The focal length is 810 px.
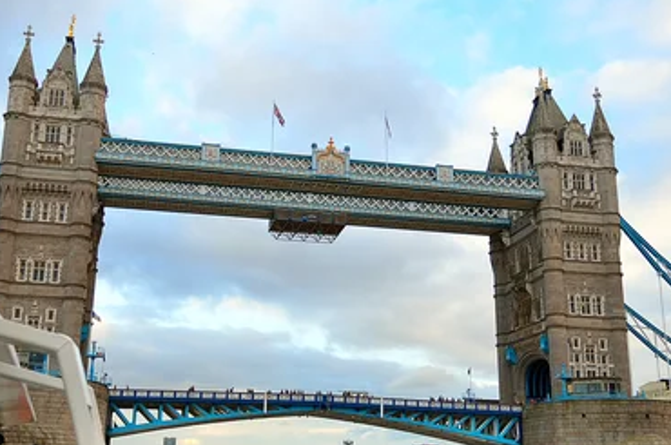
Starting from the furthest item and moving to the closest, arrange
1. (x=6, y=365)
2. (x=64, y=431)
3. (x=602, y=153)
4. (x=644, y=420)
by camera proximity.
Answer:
(x=602, y=153), (x=644, y=420), (x=64, y=431), (x=6, y=365)

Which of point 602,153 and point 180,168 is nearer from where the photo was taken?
point 180,168

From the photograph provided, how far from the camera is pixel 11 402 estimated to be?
747cm

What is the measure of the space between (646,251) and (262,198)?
24813 millimetres

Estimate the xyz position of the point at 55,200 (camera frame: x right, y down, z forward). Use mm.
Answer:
(-14440, -1132, 41023)

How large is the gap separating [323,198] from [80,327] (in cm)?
1515

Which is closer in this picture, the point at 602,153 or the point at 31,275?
the point at 31,275

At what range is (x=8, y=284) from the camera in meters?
39.2

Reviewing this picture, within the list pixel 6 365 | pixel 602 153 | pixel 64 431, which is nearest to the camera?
pixel 6 365

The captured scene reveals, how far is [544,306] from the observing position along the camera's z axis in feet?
152

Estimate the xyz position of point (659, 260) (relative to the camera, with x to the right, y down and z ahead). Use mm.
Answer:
(20148, 2417, 51764)

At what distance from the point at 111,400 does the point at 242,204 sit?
41.0 feet

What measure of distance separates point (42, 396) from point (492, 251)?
3041cm

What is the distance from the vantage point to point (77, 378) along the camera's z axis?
3485 mm

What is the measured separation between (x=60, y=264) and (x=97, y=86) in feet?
32.8

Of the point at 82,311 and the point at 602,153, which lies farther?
the point at 602,153

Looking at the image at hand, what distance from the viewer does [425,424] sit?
4520cm

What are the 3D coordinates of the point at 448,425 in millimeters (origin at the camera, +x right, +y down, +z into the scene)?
(6333, 11382, 45274)

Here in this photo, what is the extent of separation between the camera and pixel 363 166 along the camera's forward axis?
1809 inches

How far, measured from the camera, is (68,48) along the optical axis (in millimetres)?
45177

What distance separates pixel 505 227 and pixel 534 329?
731 centimetres

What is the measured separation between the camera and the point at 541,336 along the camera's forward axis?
46499 mm

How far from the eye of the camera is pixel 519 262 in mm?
50405
